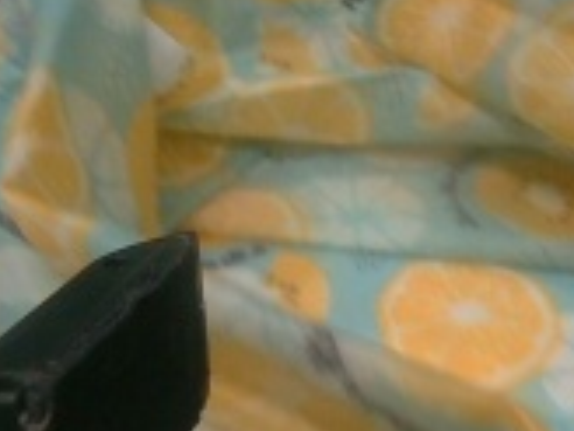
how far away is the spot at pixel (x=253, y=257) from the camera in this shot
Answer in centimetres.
23.5 cm

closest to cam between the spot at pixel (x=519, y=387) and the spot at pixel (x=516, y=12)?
the spot at pixel (x=519, y=387)

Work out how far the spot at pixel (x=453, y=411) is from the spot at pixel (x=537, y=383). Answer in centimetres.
10.3 cm

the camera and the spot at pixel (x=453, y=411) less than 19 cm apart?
yes

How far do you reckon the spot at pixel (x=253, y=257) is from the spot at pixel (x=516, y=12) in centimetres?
11.0 cm

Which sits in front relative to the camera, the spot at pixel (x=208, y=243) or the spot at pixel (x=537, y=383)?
the spot at pixel (x=537, y=383)

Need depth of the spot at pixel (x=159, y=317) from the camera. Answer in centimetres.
8.4 cm

